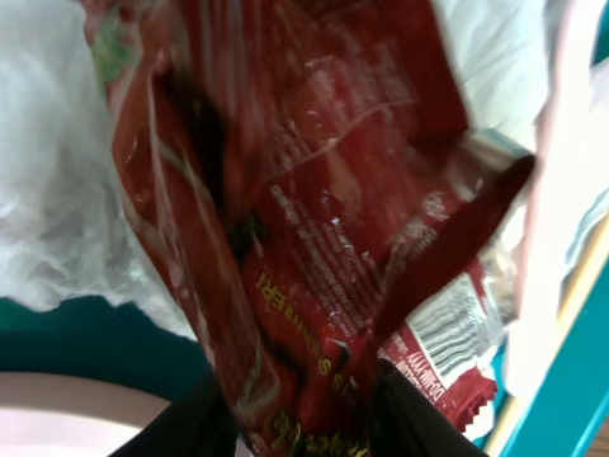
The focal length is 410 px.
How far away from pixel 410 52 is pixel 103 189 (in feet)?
0.217

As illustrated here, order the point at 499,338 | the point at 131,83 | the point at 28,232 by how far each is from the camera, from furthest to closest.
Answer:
the point at 499,338 → the point at 28,232 → the point at 131,83

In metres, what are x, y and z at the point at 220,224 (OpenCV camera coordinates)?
(-0.014, -0.001, 0.067)

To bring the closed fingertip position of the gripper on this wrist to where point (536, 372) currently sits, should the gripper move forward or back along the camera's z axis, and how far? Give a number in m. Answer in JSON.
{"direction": "forward", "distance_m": 0.024}

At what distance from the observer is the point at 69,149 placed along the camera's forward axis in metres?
0.080

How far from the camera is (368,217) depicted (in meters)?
0.074

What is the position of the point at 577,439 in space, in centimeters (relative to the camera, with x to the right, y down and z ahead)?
(9.7, 7.5, 14.4)

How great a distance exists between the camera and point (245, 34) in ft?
0.207

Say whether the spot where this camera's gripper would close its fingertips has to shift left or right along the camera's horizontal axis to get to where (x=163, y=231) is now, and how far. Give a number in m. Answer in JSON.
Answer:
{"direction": "left", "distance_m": 0.022}

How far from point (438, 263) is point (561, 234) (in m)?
0.049

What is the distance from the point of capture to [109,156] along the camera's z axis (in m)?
0.083

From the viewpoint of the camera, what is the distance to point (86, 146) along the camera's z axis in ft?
0.266

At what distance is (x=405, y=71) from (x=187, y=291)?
5.3 cm

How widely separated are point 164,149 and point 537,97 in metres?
0.080

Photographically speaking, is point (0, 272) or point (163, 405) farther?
point (163, 405)

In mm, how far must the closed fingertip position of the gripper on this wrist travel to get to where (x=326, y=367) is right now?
22

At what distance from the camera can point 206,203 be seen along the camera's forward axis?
0.065m

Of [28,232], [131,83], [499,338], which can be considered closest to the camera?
[131,83]

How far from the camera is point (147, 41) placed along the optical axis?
0.061 m

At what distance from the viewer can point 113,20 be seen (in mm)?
64

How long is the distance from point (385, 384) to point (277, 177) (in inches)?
1.73

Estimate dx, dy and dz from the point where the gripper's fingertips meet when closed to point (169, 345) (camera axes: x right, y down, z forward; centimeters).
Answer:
(-3.8, -0.1, 2.2)

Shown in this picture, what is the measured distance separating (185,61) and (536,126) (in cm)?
7.8

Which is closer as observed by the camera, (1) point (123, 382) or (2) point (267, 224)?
(2) point (267, 224)

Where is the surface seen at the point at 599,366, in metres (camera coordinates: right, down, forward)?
(0.097, 0.045, 0.134)

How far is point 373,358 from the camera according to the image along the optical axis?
0.080 m
